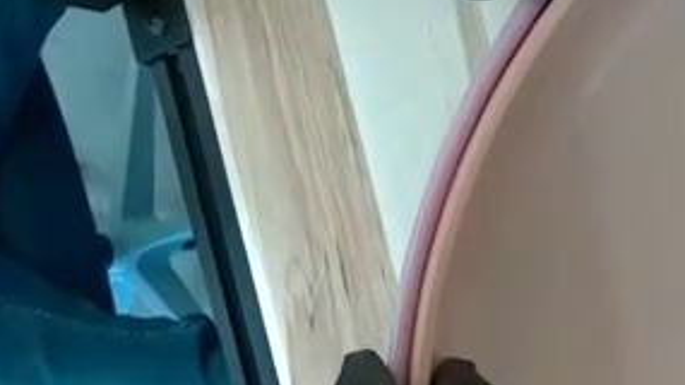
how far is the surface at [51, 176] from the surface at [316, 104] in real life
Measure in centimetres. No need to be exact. approximately 46 centimeters
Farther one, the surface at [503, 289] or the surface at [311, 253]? the surface at [311, 253]
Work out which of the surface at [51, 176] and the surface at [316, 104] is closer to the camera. the surface at [316, 104]
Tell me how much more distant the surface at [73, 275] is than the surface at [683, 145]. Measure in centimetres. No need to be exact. approximately 49 centimeters
